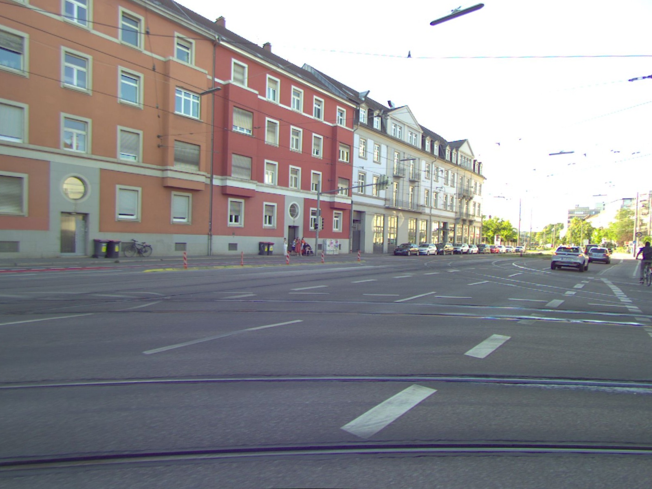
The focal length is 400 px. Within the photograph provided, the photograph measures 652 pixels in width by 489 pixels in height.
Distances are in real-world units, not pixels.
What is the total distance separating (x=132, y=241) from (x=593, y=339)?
24132 millimetres

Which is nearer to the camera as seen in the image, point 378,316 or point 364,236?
point 378,316

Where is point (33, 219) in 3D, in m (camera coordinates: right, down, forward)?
(-15.16, -1.28, 20.26)

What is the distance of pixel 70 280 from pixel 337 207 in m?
31.7

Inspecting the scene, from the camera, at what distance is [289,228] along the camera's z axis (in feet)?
120

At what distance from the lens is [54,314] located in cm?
662

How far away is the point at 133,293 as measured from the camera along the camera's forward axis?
368 inches

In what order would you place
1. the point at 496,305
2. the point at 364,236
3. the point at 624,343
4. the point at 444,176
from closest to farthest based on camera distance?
1. the point at 624,343
2. the point at 496,305
3. the point at 364,236
4. the point at 444,176

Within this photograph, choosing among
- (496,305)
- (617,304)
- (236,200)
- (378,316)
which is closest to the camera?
(378,316)

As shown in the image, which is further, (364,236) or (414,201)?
(414,201)

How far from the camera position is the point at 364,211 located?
45.6 m

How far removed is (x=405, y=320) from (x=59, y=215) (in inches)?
858

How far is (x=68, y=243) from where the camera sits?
72.3ft

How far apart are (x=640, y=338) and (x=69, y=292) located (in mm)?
11194

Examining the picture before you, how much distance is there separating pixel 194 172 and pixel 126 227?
5.73 metres

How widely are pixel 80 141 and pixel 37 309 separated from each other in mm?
19621

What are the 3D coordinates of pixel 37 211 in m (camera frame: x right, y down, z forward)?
(-15.05, -1.67, 20.38)

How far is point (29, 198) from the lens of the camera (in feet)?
66.1

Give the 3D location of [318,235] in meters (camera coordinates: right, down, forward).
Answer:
(-0.71, -0.88, 39.04)

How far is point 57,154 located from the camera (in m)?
21.0

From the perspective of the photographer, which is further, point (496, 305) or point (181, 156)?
point (181, 156)

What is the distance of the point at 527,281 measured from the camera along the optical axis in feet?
49.8

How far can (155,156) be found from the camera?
25.4 metres
